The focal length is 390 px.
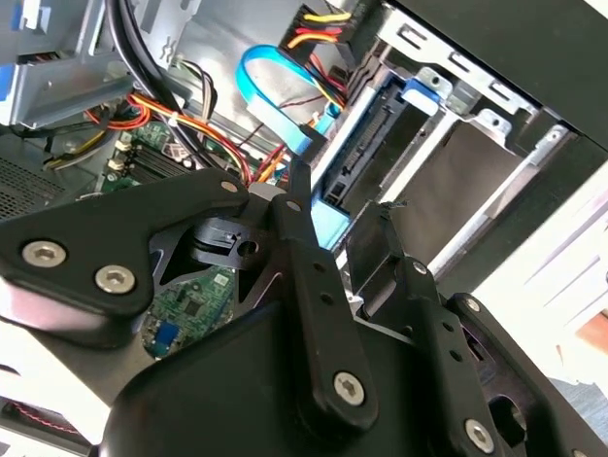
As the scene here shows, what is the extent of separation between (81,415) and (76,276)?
0.076 feet

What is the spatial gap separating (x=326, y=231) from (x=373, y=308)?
93 mm

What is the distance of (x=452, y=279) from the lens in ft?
0.669

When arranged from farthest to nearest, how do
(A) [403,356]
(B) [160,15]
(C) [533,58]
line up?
1. (B) [160,15]
2. (C) [533,58]
3. (A) [403,356]

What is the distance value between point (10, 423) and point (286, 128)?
1.084 feet

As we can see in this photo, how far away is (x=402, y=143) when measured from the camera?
0.631 ft

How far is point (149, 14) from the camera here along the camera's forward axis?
0.252 m

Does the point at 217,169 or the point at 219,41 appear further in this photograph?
the point at 219,41

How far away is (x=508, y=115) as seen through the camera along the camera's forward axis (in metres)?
0.175

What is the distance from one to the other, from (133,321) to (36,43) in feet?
0.893

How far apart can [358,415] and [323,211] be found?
0.151 metres

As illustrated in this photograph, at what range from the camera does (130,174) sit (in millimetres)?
351

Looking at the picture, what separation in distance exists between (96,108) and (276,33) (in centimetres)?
15.3

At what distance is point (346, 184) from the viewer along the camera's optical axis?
0.670ft

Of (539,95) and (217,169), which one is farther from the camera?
(539,95)

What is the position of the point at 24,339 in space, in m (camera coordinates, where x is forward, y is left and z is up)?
(0.064, 0.047, -0.019)

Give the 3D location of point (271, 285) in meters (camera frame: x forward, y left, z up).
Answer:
(0.096, 0.008, -0.014)

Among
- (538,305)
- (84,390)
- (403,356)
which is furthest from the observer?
(538,305)

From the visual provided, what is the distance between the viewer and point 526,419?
9.2 cm

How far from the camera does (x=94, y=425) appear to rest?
0.205ft

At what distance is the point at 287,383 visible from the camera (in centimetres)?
6.8

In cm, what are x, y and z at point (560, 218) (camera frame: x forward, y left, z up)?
(37.0, -24.9, 1.0)

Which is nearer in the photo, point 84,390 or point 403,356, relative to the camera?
point 84,390
